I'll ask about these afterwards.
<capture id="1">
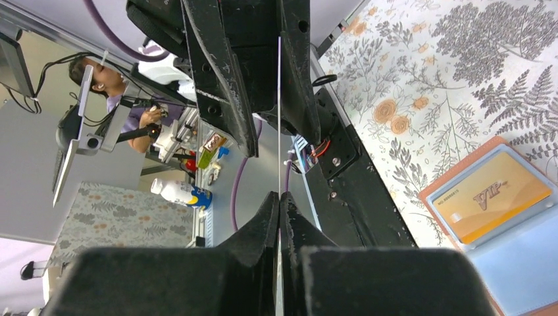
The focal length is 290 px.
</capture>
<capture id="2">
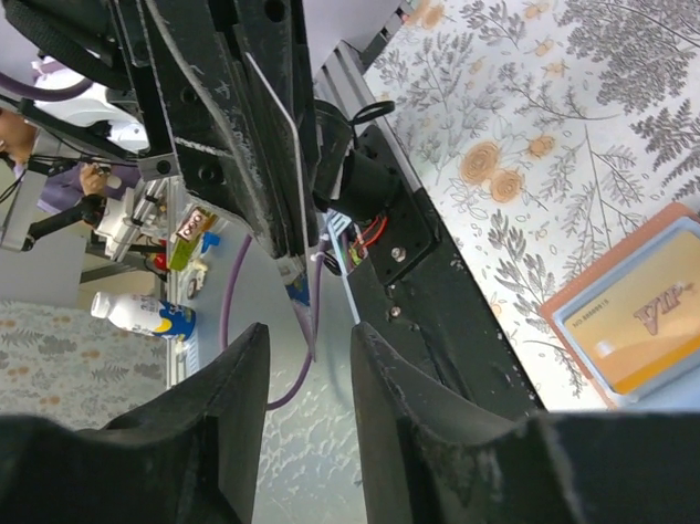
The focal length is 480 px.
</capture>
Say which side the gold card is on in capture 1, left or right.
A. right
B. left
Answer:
A
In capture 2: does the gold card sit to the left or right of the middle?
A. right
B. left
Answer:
A
